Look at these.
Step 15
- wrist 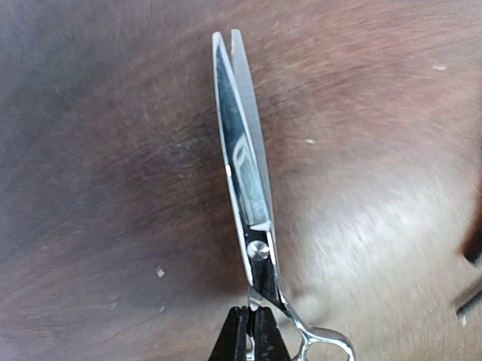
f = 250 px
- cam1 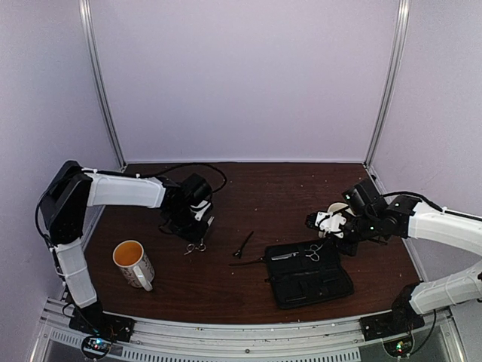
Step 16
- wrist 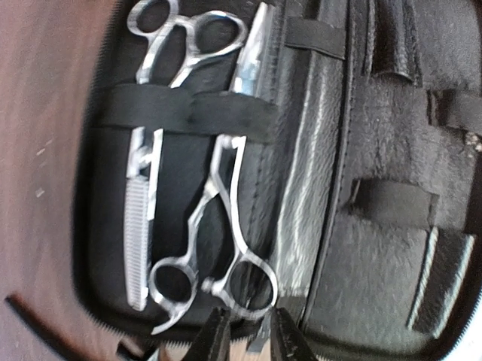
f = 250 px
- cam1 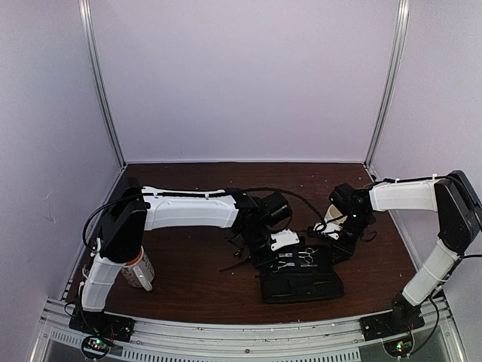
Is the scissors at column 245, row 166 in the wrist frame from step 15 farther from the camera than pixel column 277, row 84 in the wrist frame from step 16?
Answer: nope
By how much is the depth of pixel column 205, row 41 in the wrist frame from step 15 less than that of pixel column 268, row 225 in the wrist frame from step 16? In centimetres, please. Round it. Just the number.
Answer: 2
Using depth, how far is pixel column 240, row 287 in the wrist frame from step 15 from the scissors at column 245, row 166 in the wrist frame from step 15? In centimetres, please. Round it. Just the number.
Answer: 6
